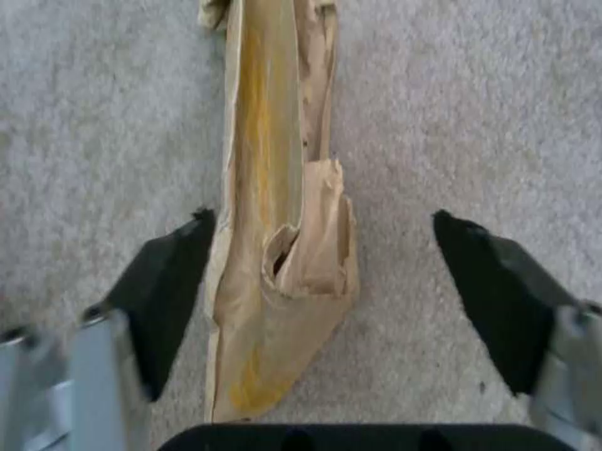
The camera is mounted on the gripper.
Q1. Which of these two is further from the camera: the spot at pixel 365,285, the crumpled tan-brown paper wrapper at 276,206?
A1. the spot at pixel 365,285

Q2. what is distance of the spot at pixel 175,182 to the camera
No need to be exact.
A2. about 171 millimeters

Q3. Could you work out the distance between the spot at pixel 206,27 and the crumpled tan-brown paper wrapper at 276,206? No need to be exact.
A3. about 107 millimeters

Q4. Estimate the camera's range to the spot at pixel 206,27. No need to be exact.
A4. about 176 millimeters

